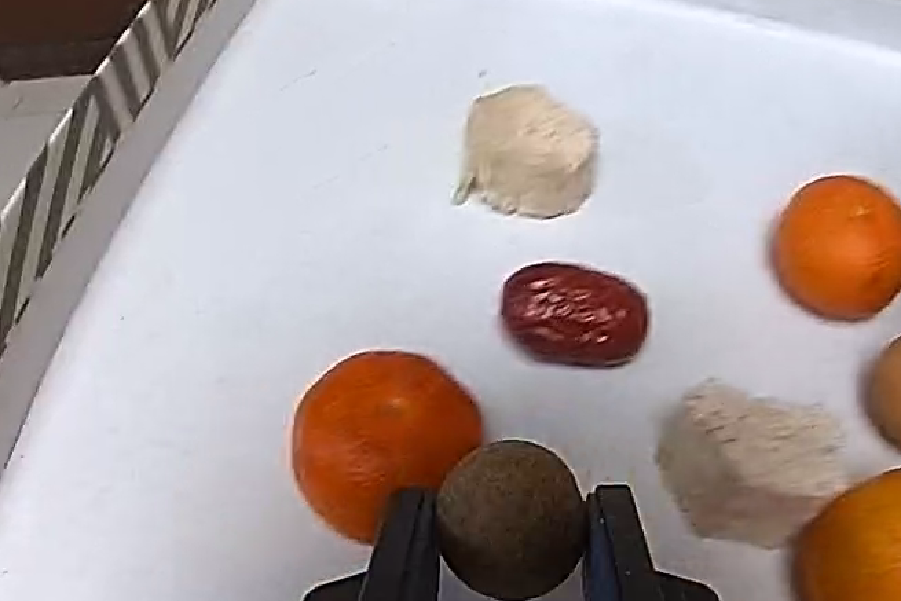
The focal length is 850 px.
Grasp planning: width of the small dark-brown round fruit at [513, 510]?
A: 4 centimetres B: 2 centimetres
B
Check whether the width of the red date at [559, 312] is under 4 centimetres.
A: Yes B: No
A
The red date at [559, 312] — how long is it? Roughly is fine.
3 centimetres
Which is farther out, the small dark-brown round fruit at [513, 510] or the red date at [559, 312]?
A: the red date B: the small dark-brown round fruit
A
